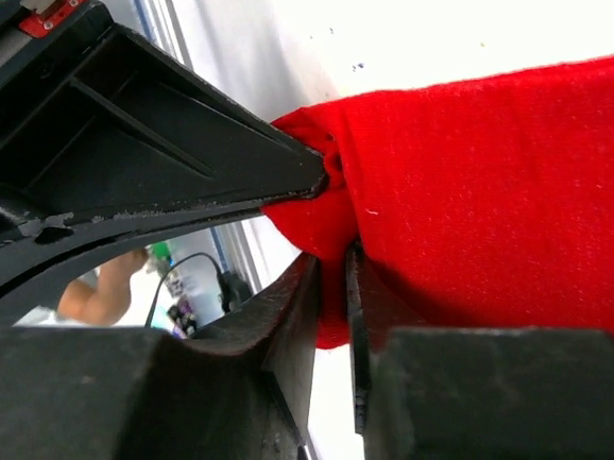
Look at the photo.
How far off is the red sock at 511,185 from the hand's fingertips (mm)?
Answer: The separation between the fingertips and the red sock at 511,185 measures 79 millimetres.
